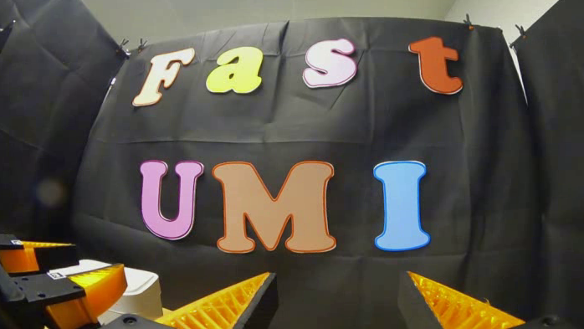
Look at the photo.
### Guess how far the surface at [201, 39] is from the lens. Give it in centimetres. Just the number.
116.3

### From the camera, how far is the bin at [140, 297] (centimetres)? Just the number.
37.5

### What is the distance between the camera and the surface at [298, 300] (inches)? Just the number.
27.6

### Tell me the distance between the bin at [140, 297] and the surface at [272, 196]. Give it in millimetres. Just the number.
486

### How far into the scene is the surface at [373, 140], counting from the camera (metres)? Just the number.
0.776

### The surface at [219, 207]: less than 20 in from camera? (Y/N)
N

